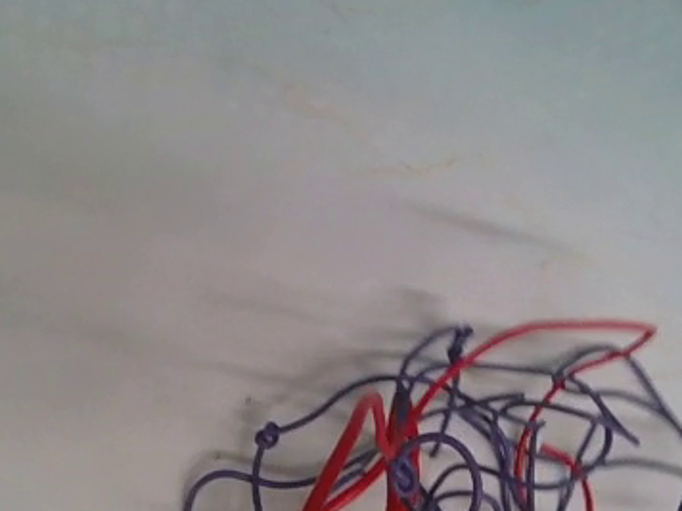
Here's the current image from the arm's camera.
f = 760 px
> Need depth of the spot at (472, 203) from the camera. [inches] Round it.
9 inches.
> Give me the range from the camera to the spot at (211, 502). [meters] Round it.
Depth: 0.18 meters.
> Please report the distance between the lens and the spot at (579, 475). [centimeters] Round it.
I'd say 22 centimeters.
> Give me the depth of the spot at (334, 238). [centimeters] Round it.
Somewhere near 21 centimeters.
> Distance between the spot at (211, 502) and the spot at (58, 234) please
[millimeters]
Approximately 76 millimeters.
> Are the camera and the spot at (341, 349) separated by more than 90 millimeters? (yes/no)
yes
